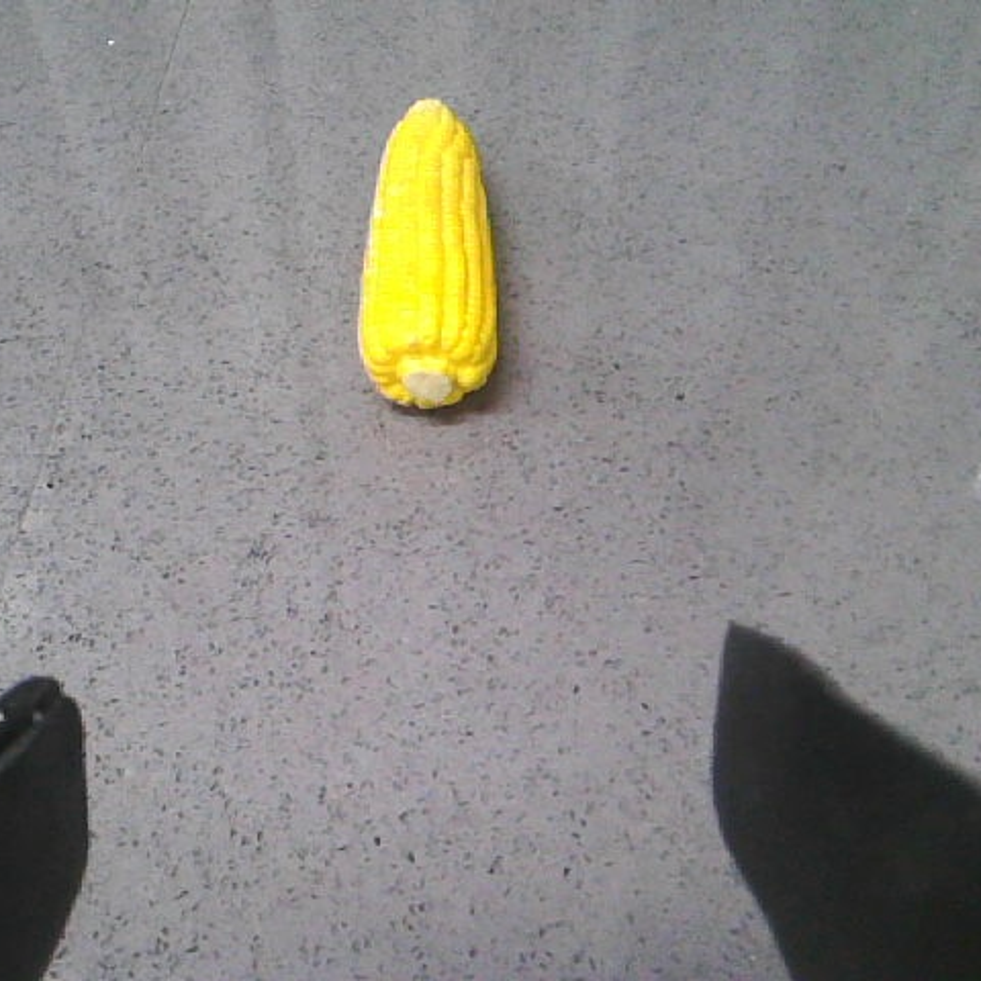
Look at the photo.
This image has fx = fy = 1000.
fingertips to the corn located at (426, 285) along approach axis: 264 millimetres
